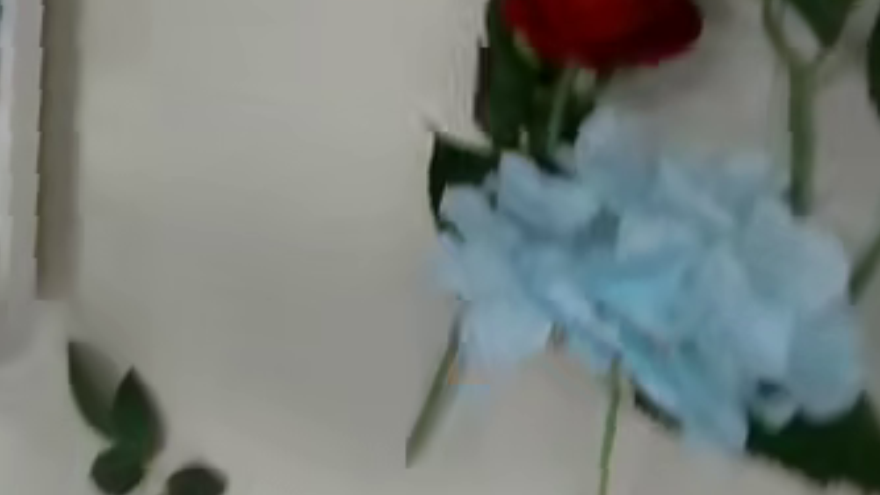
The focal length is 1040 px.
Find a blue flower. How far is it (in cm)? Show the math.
Position in the image: (710, 293)
Endpoints: (442, 207), (856, 339)
Apparent span = sqrt((856 - 442)^2 + (339 - 207)^2) = 435 px
Physical span: about 15.8 cm
Depth = focal length * physical span / apparent span = 1040 * 15.8 / 435 = 37.8 cm
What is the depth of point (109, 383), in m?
0.67
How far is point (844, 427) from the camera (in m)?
0.35
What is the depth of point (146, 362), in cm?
65.0
